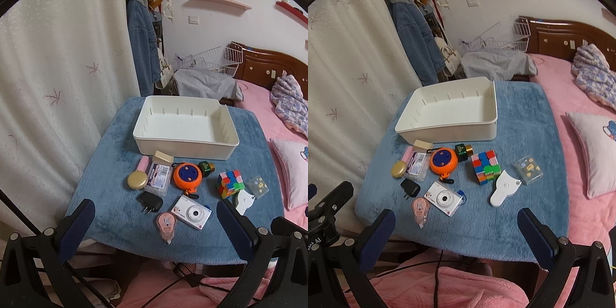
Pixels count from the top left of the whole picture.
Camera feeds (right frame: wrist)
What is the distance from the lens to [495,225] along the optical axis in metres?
0.285

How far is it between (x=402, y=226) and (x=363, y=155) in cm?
34.2

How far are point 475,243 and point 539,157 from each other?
0.265 m

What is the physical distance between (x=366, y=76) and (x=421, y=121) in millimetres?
325

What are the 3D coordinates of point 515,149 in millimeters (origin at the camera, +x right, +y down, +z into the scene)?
(145, -14, 378)

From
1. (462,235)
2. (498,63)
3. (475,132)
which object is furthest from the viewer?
(498,63)

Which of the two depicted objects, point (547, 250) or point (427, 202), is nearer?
point (547, 250)

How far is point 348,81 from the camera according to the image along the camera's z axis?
0.386 meters

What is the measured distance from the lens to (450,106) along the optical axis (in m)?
0.546

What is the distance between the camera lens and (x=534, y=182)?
31.6 centimetres

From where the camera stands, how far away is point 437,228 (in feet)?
1.016

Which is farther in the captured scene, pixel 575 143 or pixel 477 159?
pixel 575 143

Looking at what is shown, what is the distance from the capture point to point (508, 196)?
31.1cm

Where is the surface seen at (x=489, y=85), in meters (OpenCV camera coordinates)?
(0.102, -0.252, 0.493)

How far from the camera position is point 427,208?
33.7cm

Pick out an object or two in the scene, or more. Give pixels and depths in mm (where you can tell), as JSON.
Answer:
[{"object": "pillow", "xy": [605, 151]}, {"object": "pink correction tape", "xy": [420, 209], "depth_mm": 337}, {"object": "orange reel", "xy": [442, 162], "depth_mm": 367}, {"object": "clear box", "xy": [416, 166]}, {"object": "colour cube", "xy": [485, 166], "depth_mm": 311}, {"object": "black plug", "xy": [410, 188], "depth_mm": 371}]

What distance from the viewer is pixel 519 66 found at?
82.1cm

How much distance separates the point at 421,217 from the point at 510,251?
224 mm
